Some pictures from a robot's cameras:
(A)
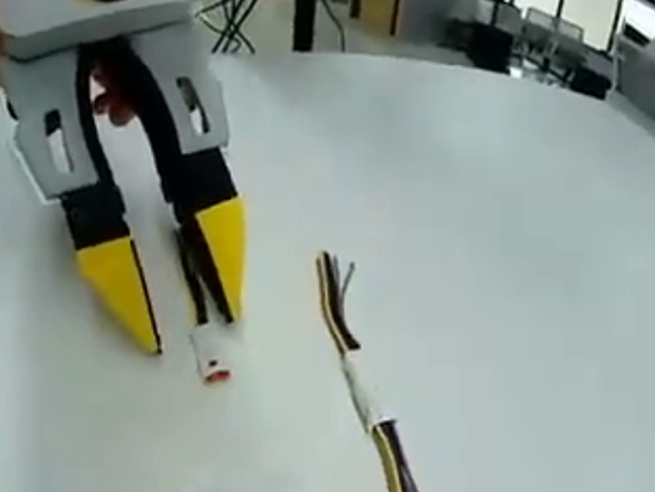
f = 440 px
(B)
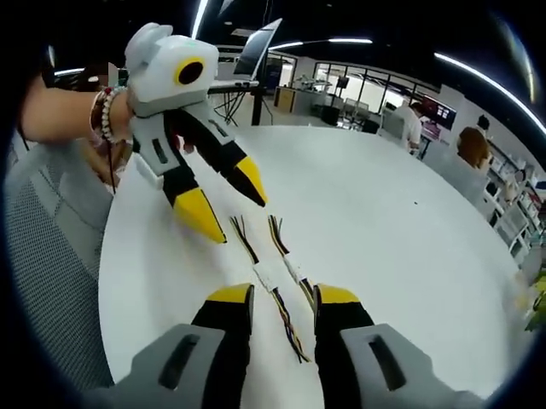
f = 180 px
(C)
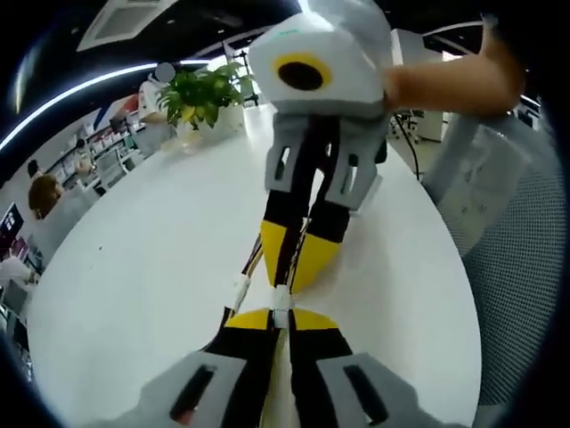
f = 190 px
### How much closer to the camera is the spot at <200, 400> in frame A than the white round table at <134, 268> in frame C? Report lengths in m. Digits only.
0.046

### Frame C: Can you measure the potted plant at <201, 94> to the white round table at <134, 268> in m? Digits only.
0.573

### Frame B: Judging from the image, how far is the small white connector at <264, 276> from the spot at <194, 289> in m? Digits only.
0.072

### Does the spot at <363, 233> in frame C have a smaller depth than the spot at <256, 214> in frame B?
yep

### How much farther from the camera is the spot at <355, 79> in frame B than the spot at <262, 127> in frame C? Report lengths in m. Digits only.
3.800

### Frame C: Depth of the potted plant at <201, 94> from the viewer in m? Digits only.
0.482

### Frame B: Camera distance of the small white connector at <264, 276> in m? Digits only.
0.175

